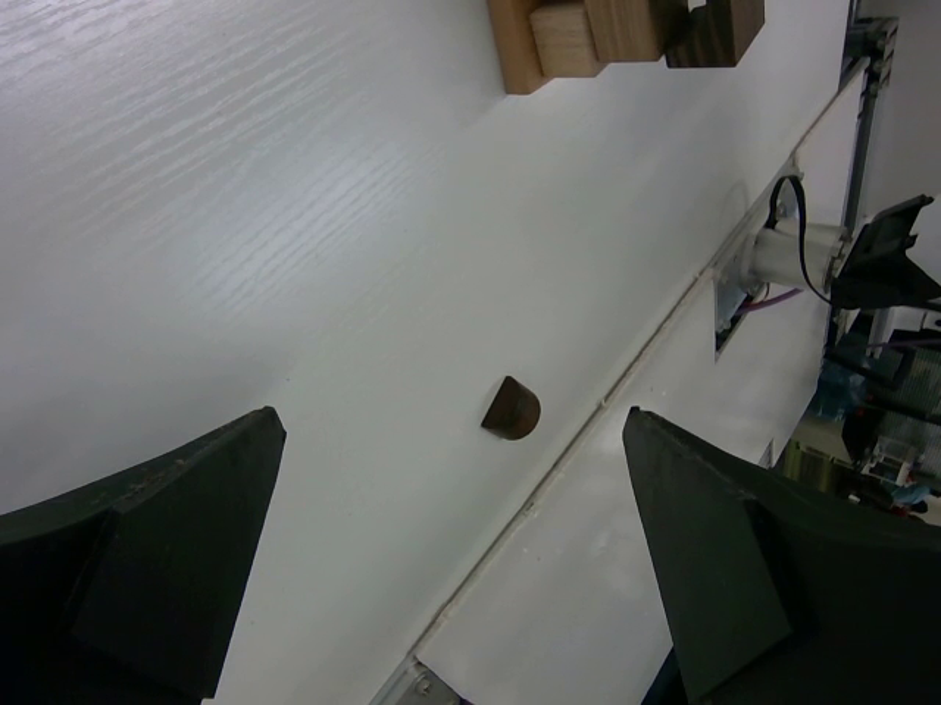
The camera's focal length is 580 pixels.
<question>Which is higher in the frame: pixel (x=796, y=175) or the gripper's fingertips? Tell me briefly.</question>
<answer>In the frame, pixel (x=796, y=175) appears higher than the gripper's fingertips.</answer>
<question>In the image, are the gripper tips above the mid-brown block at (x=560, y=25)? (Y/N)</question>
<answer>N.</answer>
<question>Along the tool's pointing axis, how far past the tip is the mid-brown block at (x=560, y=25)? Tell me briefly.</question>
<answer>Approx. 18.8 cm.</answer>
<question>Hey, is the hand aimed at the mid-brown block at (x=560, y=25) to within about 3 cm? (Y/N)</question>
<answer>N</answer>
